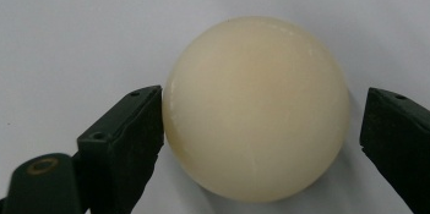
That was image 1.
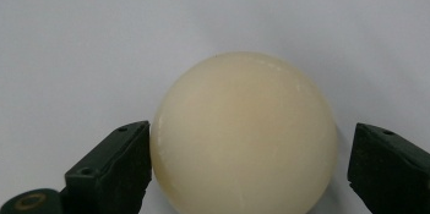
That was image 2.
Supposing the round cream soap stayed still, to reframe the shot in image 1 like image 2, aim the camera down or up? up
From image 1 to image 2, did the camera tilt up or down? up
